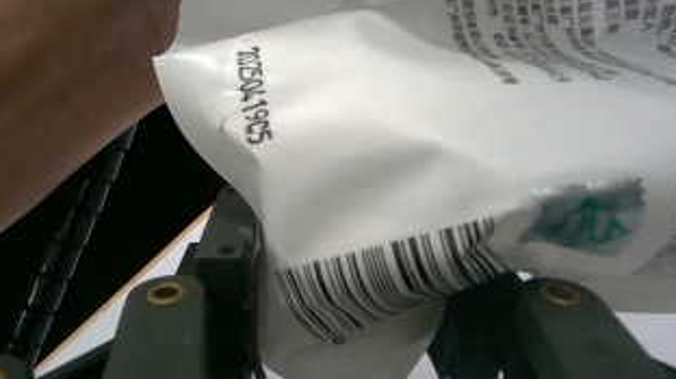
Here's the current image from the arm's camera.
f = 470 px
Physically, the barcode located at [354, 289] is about 33 mm in length.
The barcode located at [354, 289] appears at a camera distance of 74 mm.
